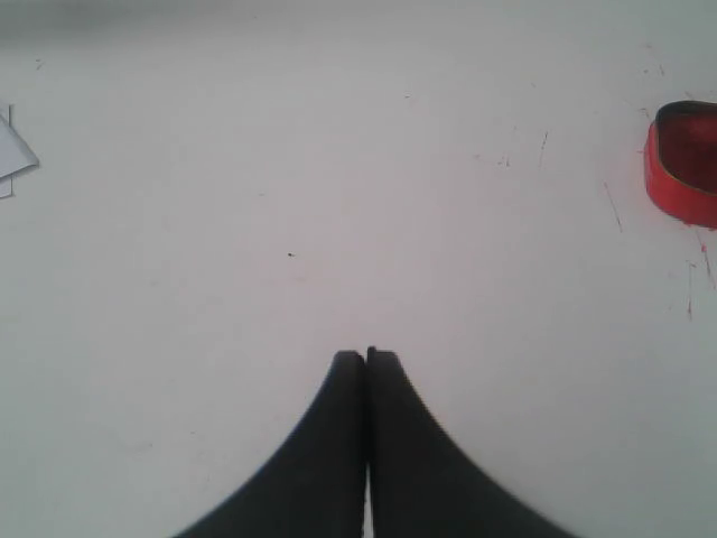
fingertip move to the ink tin at pixel (686, 163):
Right 18.7 centimetres; up 0.3 centimetres; forward 21.4 centimetres.
